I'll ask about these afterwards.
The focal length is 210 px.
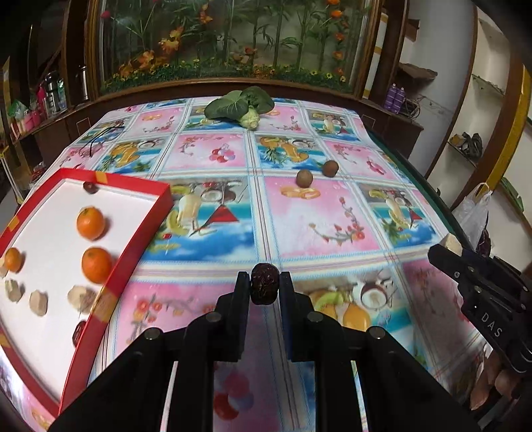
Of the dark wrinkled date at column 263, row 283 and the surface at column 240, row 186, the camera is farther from the surface at column 240, row 186.
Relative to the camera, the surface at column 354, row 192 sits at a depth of 274 mm.
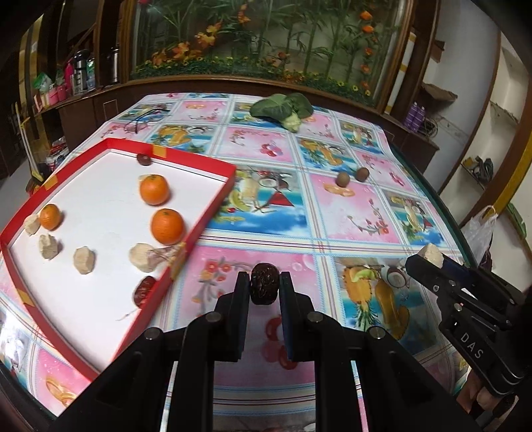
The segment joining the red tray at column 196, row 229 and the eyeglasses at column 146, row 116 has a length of 409 mm.
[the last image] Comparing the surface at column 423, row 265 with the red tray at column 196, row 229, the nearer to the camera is the surface at column 423, row 265.
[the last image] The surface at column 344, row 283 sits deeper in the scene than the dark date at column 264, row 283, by 71 mm.
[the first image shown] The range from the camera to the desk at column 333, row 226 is 223 mm.
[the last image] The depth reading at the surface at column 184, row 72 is 938 mm.
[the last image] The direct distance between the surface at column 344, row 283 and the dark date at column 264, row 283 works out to 110 mm.
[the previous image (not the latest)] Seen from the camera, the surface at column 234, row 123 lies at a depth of 399 mm.
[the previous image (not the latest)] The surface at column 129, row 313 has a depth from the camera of 130 mm.
